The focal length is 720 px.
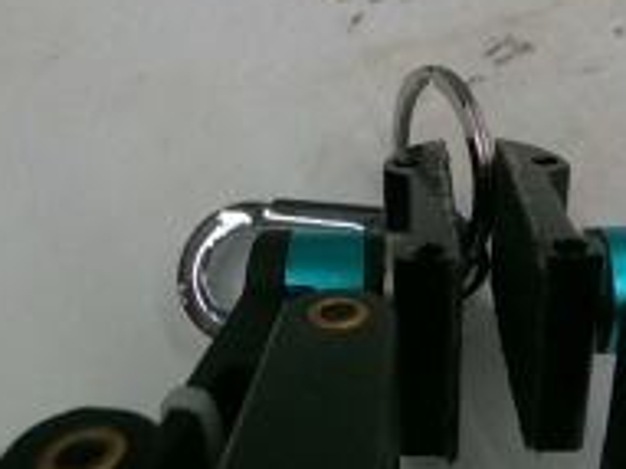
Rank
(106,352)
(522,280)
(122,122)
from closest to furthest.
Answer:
(522,280)
(106,352)
(122,122)

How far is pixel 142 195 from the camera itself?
0.134 metres

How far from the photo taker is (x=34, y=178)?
0.463 feet

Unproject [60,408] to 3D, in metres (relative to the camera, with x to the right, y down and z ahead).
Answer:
(-0.040, 0.028, 0.120)

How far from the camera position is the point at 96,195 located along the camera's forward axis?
0.136 meters

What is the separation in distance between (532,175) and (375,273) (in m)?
0.025

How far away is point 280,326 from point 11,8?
0.123 meters

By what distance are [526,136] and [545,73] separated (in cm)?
1.4

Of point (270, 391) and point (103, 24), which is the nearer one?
point (270, 391)

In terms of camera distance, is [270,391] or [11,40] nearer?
[270,391]

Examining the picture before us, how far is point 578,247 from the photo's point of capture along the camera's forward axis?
0.076 metres

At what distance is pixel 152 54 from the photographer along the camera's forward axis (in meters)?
0.148

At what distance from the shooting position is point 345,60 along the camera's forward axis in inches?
5.37

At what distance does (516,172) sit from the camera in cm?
9.2

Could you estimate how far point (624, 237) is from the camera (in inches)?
3.22

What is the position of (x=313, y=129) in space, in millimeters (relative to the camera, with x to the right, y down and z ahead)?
(0, -19, 131)

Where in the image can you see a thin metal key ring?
(450, 122)

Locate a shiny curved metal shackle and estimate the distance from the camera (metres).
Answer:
(217, 257), 0.117 metres

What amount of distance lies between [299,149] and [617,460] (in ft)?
0.257
